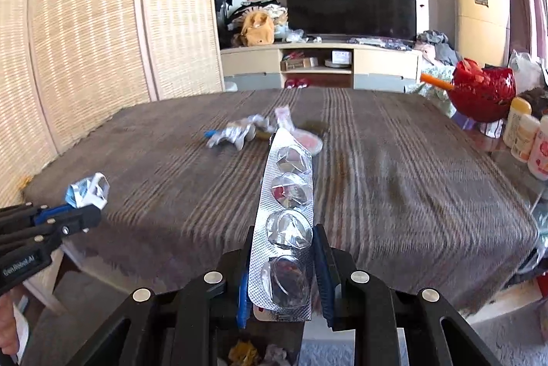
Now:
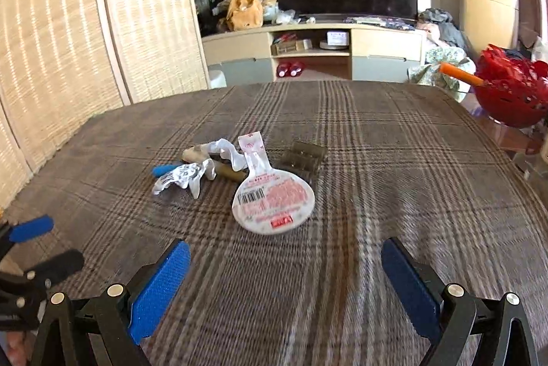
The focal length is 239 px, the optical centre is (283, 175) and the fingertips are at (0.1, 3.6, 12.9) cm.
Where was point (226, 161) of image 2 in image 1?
[261, 129]
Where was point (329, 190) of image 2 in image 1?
[331, 147]
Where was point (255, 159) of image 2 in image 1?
[284, 123]
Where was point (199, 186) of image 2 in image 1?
[243, 142]
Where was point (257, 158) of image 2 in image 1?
[285, 123]
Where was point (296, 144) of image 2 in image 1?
[308, 122]
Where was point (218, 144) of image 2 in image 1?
[255, 118]
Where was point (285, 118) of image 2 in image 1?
[299, 111]
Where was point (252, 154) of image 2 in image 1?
[282, 120]
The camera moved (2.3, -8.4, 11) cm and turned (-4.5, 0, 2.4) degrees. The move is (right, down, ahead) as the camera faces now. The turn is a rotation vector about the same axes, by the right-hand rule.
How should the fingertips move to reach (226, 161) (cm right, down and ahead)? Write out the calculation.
Same point in image 1: (261, 129)
Lens distortion: small
Corrected for the turn = (261, 129) rotated by (4.5, 0, -2.4) degrees = (258, 110)
Shift in y = 110 - 161 = -51 px
Pixels from centre = 110 - 175 = -65 px
Depth = (focal length * move down - pixels from centre * move ahead) / shift = (239 * (-8.4) - (-65) * 11) / (-51) = (-2007.6 - (-715)) / (-51) = -1292.6 / (-51) = 25.3 cm
Right of the camera: about -6.3 cm
Down from the camera: about -1.5 cm
Offset = (right, down, depth) - fingertips = (-6.3, -1.5, 25.3) - (0.1, 3.6, 12.9) = (-6.4, -5.1, 12.4) cm
Is that point where the fingertips would close? no
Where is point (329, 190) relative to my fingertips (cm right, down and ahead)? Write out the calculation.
Same point in image 1: (331, 147)
Lens distortion: small
Corrected for the turn = (331, 147) rotated by (4.5, 0, -2.4) degrees = (330, 126)
Shift in y = 126 - 190 = -64 px
Pixels from centre = 126 - 175 = -49 px
Depth = (focal length * move down - pixels from centre * move ahead) / shift = (239 * (-8.4) - (-49) * 11) / (-64) = (-2007.6 - (-539)) / (-64) = -1468.6 / (-64) = 22.9 cm
Right of the camera = (x - centre x) * depth / focal length = (329 - 283) * 22.9 / 239 = 4.4 cm
Down from the camera = (y - centre y) * depth / focal length = (190 - 175) * 22.9 / 239 = 1.4 cm
Offset = (right, down, depth) - fingertips = (4.4, 1.4, 22.9) - (0.1, 3.6, 12.9) = (4.3, -2.2, 10.0) cm
Is that point where the fingertips would close? no
